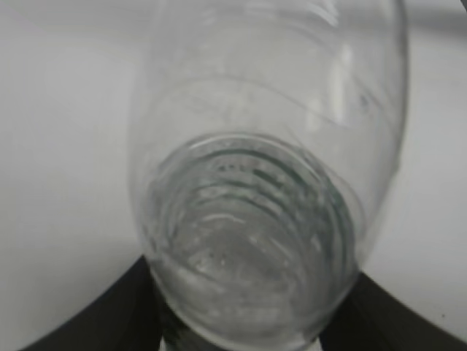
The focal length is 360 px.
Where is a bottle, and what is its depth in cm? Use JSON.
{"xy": [263, 190], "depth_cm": 19.8}
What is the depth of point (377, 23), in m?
0.367
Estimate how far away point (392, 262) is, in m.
0.175
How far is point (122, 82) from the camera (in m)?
0.263
